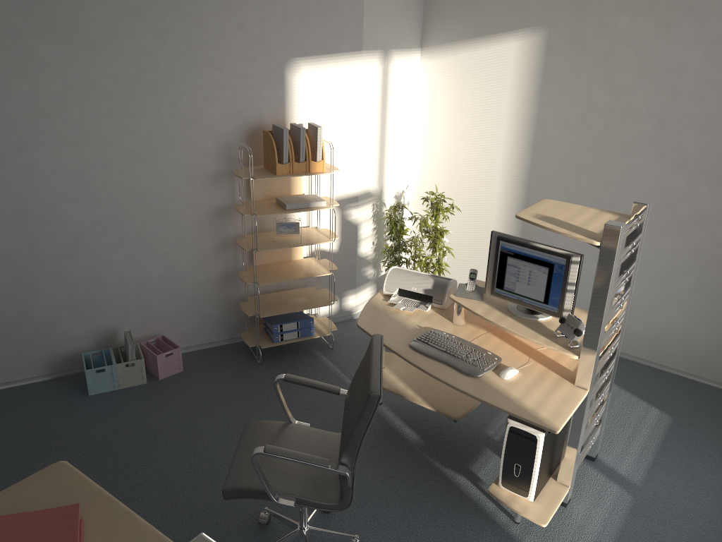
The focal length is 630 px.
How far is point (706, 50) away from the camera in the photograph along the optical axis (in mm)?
3926

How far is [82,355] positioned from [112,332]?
26 cm

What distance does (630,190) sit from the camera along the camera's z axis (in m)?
4.45

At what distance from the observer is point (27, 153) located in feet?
12.4

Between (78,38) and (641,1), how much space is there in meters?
3.53

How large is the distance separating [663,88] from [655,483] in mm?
2501

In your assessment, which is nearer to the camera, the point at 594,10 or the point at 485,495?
the point at 485,495

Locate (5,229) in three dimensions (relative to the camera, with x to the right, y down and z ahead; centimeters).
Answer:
(-220, -26, 387)

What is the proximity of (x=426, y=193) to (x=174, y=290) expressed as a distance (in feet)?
6.98

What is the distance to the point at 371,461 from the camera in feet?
11.8

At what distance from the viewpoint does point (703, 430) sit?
3.98 m

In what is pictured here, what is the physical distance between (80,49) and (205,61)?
2.44 ft

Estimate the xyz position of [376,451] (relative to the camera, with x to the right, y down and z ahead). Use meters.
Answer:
(0.09, 1.06, 3.69)

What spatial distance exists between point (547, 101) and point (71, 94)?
324cm

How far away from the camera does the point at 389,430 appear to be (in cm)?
388

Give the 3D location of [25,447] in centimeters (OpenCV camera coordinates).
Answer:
(-195, 103, 363)

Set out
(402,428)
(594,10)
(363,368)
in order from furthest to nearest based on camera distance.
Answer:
(594,10) > (402,428) > (363,368)

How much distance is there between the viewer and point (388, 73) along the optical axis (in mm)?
4822

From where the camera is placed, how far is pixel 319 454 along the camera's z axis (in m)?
2.88

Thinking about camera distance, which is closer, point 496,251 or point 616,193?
point 496,251

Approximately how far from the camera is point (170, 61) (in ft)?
13.0

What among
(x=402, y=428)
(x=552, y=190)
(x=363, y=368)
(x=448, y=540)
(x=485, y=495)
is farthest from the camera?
(x=552, y=190)

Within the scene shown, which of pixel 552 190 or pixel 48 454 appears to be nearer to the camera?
pixel 48 454
